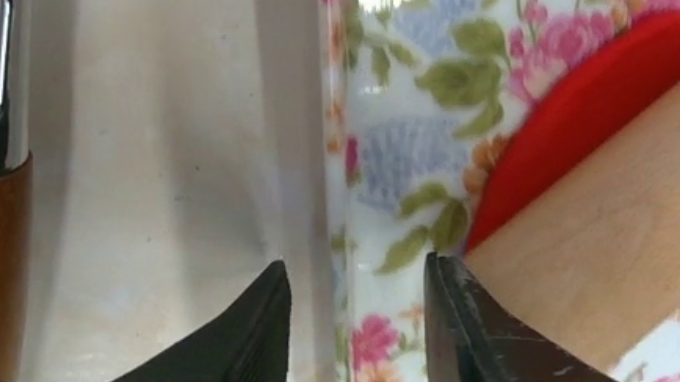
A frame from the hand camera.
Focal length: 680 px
Prompt: Would you agree or disagree that, from the camera's view, the roller @ <663, 196> is not on the gripper's right?
Response: disagree

Prompt: If the robot was trying to centre the roller @ <663, 196>, did its aim overshoot to the right?
Response: no

